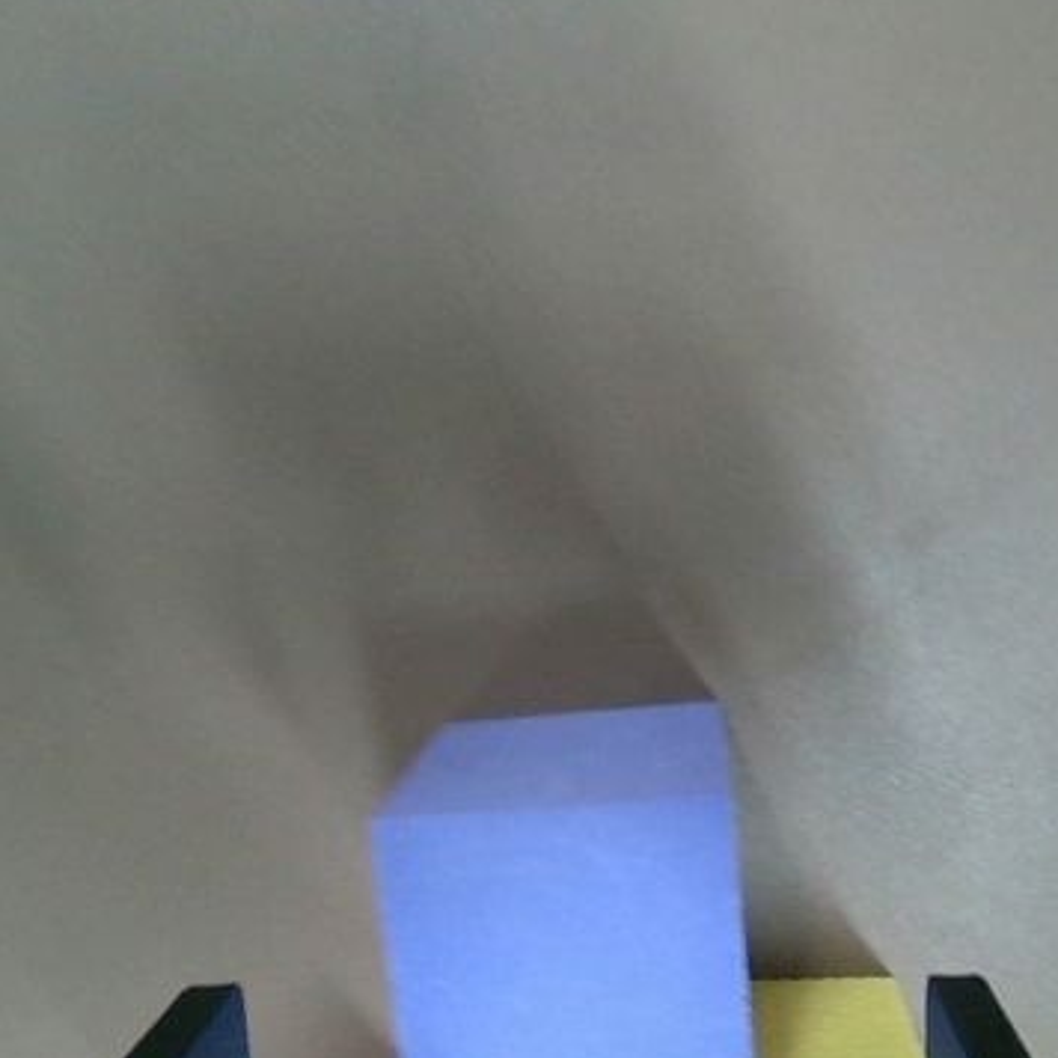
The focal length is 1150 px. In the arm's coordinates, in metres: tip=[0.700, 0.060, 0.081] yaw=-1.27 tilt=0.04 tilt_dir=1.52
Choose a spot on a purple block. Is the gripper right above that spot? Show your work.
Purple block: at (569, 967)
Spot straight below the gripper: (600, 940)
Gap right in the picture ≈ -0.004 m
Gap up in the picture ≈ -0.004 m
Picture right, in the arm's axes = (cos(yaw), sin(yaw)) = (cos(-1.27), sin(-1.27)) = (0.296, -0.955)
Picture up, in the arm's axes = (-sin(yaw), cos(yaw)) = (0.955, 0.296)
Move = gap right × picture right + gap up × picture up = -0.004 × (0.296, -0.955) + (-0.004) × (0.955, 0.296) = (-0.005, 0.003) m
Goal = tip + move = (0.700, 0.060) + (-0.005, 0.003) = (0.695, 0.063) m
Length of the move = √((-0.005)² + 0.003²) = 0.006 m
Lined up (within 0.02 m)? 0.006 < 0.02, so yes
